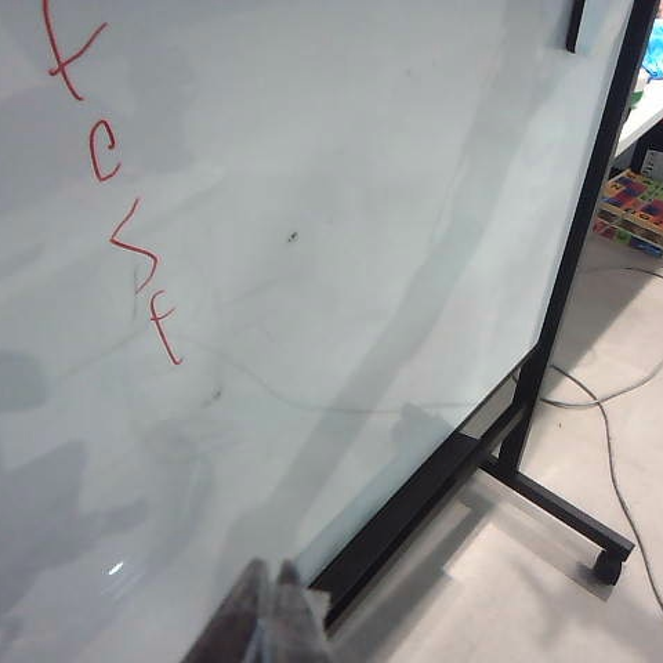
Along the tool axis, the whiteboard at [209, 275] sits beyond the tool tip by 0.270 m.
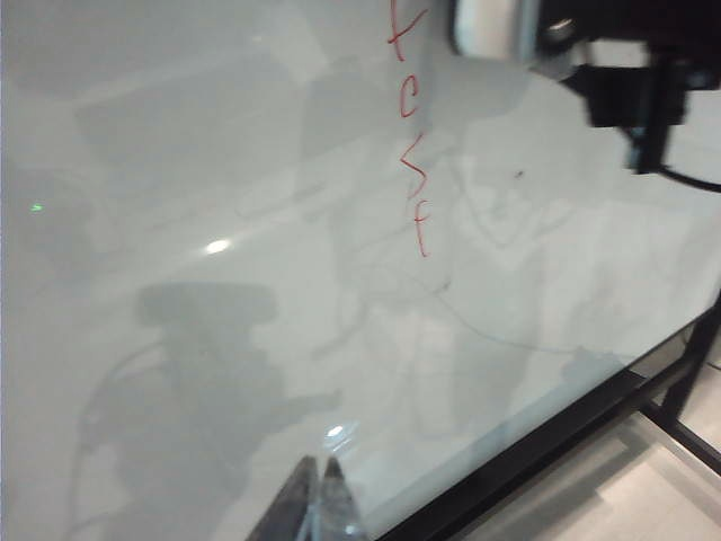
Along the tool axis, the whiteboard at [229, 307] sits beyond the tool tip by 0.227 m.
